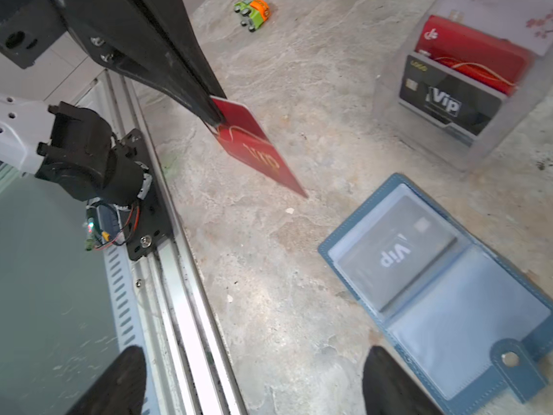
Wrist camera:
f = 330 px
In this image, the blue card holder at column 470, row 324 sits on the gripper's right.
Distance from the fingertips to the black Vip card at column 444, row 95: 28.1 centimetres.
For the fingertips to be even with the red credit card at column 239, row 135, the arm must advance 8.9 centimetres.
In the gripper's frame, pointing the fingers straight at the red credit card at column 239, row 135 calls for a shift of 0.2 centimetres to the left and 3.3 centimetres up.
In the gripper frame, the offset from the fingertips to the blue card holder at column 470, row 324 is 16.9 centimetres to the right, 11.4 centimetres down and 11.0 centimetres forward.
